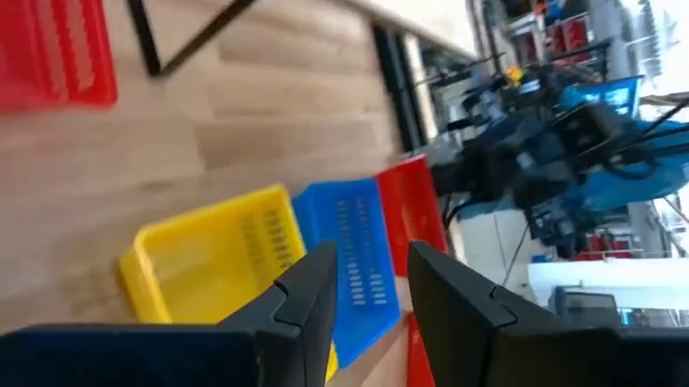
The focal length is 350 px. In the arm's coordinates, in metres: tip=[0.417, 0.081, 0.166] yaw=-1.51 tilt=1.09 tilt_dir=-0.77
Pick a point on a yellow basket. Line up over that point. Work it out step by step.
Yellow basket: pixel (207, 258)
Going straight down, the gripper lands at: (128, 277)
Gap right in the picture ≈ 0.058 m
Gap up in the picture ≈ 0.017 m
Picture right, in the arm's axes = (cos(yaw), sin(yaw)) = (cos(-1.51), sin(-1.51)) = (0.061, -0.998)
Picture up, in the arm's axes = (-sin(yaw), cos(yaw)) = (0.998, 0.061)
Move = gap right × picture right + gap up × picture up = 0.058 × (0.061, -0.998) + 0.017 × (0.998, 0.061) = (0.021, -0.057) m
Target = tip + move = (0.417, 0.081) + (0.021, -0.057) = (0.438, 0.024) m
Length of the move = √(0.021² + (-0.057)²) = 0.061 m
Lined up before moving (within 0.02 m)? 0.061 ≥ 0.02, so no
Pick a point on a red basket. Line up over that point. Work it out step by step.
Red basket: pixel (56, 57)
Going straight down, the gripper lands at: (128, 277)
Gap right in the picture ≈ -0.059 m
Gap up in the picture ≈ 0.115 m
Picture right, in the arm's axes = (cos(yaw), sin(yaw)) = (cos(-1.51), sin(-1.51)) = (0.061, -0.998)
Picture up, in the arm's axes = (-sin(yaw), cos(yaw)) = (0.998, 0.061)
Move = gap right × picture right + gap up × picture up = -0.059 × (0.061, -0.998) + 0.115 × (0.998, 0.061) = (0.111, 0.066) m
Target = tip + move = (0.417, 0.081) + (0.111, 0.066) = (0.528, 0.147) m
Length of the move = √(0.111² + 0.066²) = 0.129 m
Lined up before moving (within 0.02 m)? 0.129 ≥ 0.02, so no
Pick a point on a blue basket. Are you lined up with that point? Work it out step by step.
Blue basket: pixel (338, 210)
Going straight down, the gripper lands at: (128, 277)
Gap right in the picture ≈ 0.208 m
Gap up in the picture ≈ 0.085 m
Picture right, in the arm's axes = (cos(yaw), sin(yaw)) = (cos(-1.51), sin(-1.51)) = (0.061, -0.998)
Picture up, in the arm's axes = (-sin(yaw), cos(yaw)) = (0.998, 0.061)
Move = gap right × picture right + gap up × picture up = 0.208 × (0.061, -0.998) + 0.085 × (0.998, 0.061) = (0.098, -0.202) m
Target = tip + move = (0.417, 0.081) + (0.098, -0.202) = (0.515, -0.121) m
Length of the move = √(0.098² + (-0.202)²) = 0.225 m
Lined up (within 0.02 m)? 0.225 ≥ 0.02, so no
